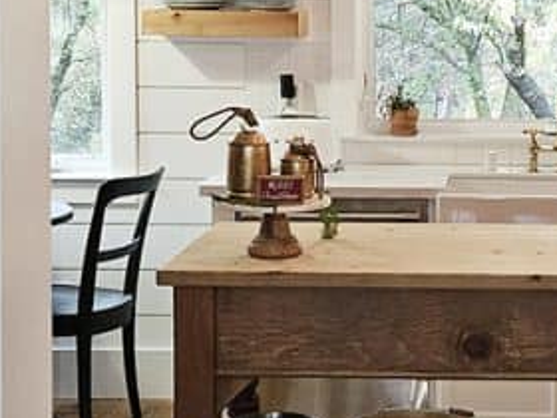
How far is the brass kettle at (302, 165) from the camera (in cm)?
365.8
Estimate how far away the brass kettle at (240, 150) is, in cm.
361.9
